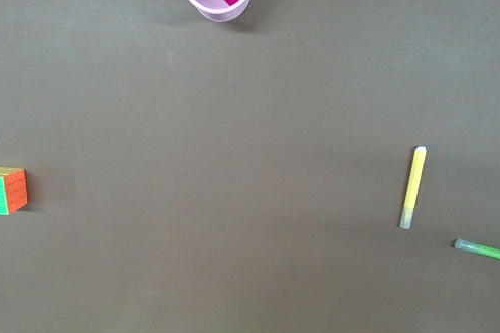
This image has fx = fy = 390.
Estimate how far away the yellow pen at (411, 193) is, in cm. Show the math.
True size ≈ 13.3 cm
Endpoints: (404, 228), (421, 146)
Size in the image = √((421 − 404)² + (228 − 146)²) = 84 px
Depth = focal length × true size / size in the image = 390 × 13.3 / 84 = 61.8 cm
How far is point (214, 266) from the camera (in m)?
0.669
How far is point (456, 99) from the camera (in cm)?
56.6
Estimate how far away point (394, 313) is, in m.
0.692
